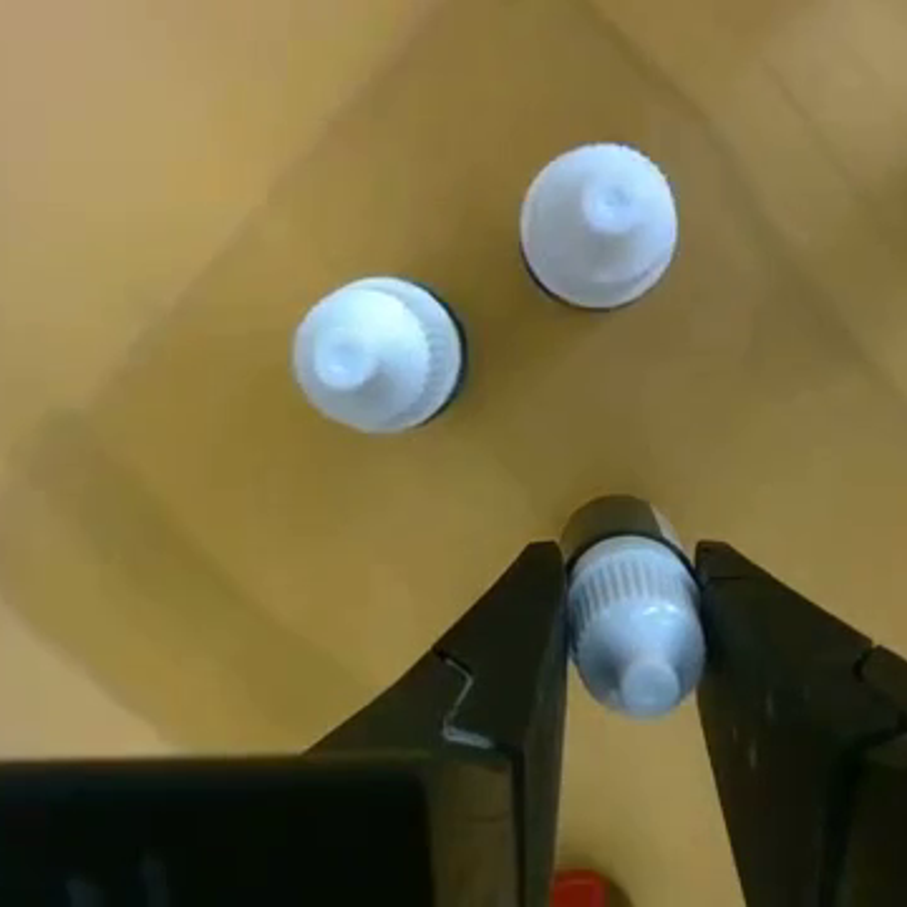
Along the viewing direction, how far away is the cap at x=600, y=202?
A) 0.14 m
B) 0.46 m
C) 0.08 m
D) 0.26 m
C

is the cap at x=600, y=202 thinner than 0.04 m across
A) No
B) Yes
B

